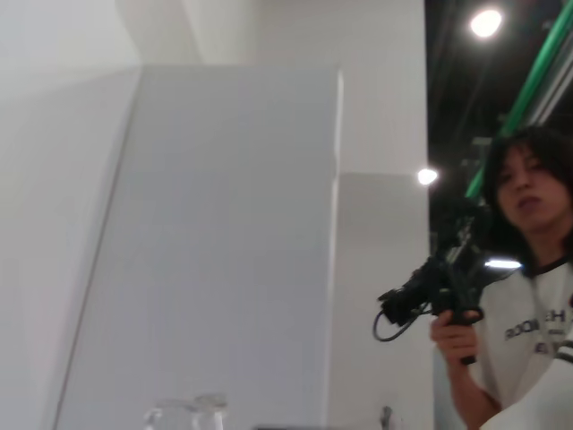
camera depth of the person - 1.1 m
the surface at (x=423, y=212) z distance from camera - 2.1 m
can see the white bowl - N
